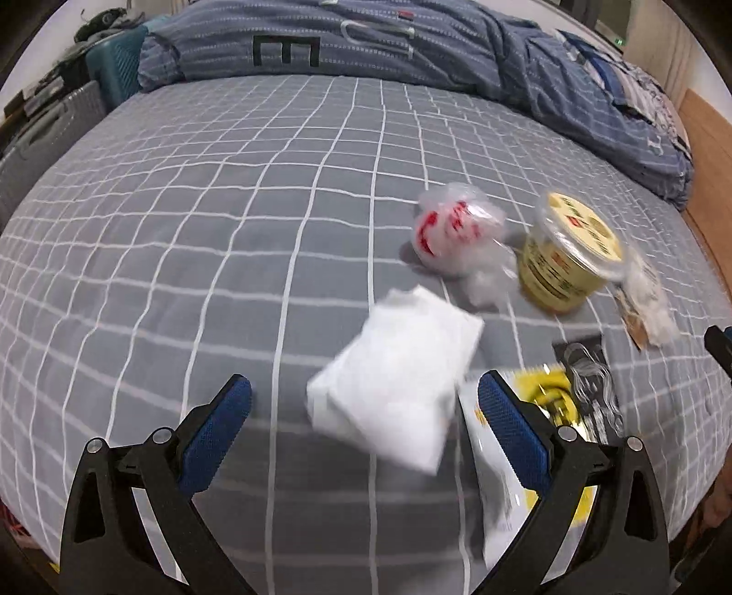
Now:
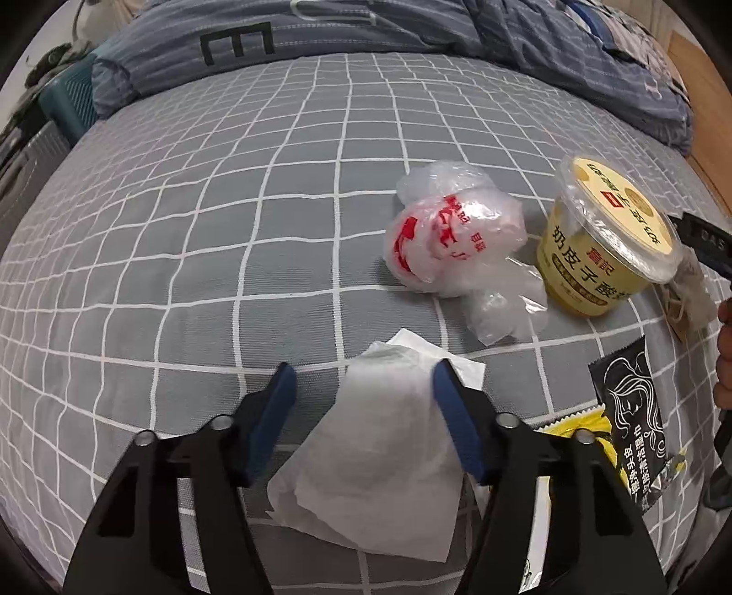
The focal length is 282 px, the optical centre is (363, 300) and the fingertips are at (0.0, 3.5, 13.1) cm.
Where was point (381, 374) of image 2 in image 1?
[401, 313]
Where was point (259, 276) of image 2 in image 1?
[312, 241]
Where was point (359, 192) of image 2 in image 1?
[390, 198]
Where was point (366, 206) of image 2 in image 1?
[394, 208]
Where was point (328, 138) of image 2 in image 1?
[367, 153]
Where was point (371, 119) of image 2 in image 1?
[401, 144]
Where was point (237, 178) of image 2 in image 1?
[292, 169]
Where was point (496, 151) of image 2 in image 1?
[497, 185]
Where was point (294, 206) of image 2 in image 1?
[340, 199]
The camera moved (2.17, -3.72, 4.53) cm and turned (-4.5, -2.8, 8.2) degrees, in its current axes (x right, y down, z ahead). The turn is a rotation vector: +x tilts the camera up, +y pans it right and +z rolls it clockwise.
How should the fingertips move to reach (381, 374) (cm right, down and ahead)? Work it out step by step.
Same point in image 1: (401, 313)
Lens distortion: small
Corrected for the turn = (401, 313) rotated by (4.5, 2.8, -8.2) degrees = (415, 284)
Disparity in y = 284 - 374 = -90 px
Pixels from centre = 284 - 300 = -16 px
Depth = (focal length * move down - pixels from centre * move ahead) / disparity = (282 * (-3.72) - (-16) * 4.53) / (-90) = (-1049.04 - (-72.48)) / (-90) = -976.56 / (-90) = 10.9 cm
Right of the camera = (x - centre x) * depth / focal length = (381 - 363) * 10.9 / 282 = 0.7 cm
Down from the camera = (y - centre y) * depth / focal length = (374 - 300) * 10.9 / 282 = 2.9 cm
Offset = (right, down, depth) - fingertips = (0.7, 2.9, 10.9) - (0.0, 3.5, 13.1) = (0.7, -0.6, -2.2) cm
Between the fingers? maybe
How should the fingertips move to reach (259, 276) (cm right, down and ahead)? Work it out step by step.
Same point in image 1: (312, 241)
Lens distortion: small
Corrected for the turn = (312, 241) rotated by (4.5, 2.8, -8.2) degrees = (316, 225)
Disparity in x = 316 - 259 = 57 px
Pixels from centre = 316 - 363 = -47 px
Depth = (focal length * move right - pixels from centre * move ahead) / disparity = (282 * 2.17 - (-47) * 4.53) / 57 = (611.94 - (-212.91)) / 57 = 824.85 / 57 = 14.5 cm
Right of the camera ≈ -5.6 cm
Down from the camera ≈ -1.3 cm
Offset = (right, down, depth) - fingertips = (-5.6, -1.3, 14.5) - (0.0, 3.5, 13.1) = (-5.6, -4.8, 1.4) cm
Between the fingers? no
